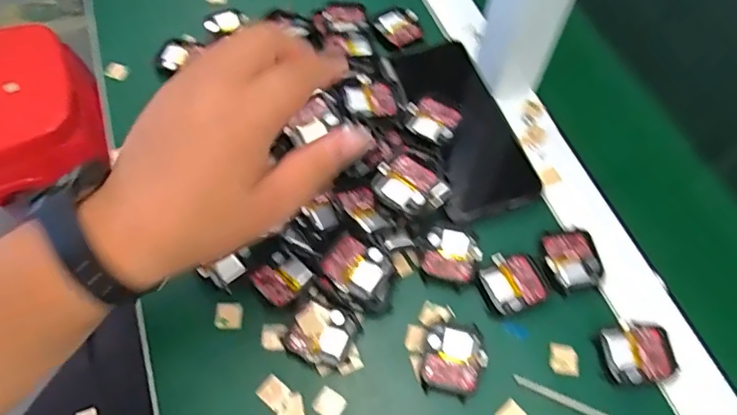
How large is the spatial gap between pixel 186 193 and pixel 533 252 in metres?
0.23

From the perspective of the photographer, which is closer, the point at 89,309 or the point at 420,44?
the point at 89,309

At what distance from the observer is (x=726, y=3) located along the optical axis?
49.5cm

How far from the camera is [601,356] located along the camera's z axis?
342 mm

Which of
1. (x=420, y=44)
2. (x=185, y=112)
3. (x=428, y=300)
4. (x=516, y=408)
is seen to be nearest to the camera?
(x=185, y=112)

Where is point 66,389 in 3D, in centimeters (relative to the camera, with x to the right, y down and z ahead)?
(-24.9, 15.0, 44.1)

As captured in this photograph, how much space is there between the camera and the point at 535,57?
40.6 centimetres

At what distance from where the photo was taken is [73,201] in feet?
0.88

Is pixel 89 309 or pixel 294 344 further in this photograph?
pixel 294 344

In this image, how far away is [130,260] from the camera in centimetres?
26.3

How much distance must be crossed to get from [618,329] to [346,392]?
18.0 centimetres

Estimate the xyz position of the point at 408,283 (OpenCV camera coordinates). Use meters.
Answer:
(0.028, 0.053, 0.373)

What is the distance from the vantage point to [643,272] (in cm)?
37.6

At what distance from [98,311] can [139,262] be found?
3.5 centimetres

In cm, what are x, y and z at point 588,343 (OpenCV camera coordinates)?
(14.2, 8.8, 34.7)

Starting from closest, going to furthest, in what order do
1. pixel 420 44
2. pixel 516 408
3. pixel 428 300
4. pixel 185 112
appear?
pixel 185 112 → pixel 516 408 → pixel 428 300 → pixel 420 44

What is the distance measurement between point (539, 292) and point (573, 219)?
0.06 metres

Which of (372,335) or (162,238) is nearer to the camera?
(162,238)

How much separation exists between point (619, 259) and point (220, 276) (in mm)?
275

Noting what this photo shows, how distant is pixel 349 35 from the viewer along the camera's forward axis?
451mm

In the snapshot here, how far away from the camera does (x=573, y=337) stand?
350mm

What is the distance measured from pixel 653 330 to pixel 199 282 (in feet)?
0.98

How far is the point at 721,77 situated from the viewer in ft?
1.73
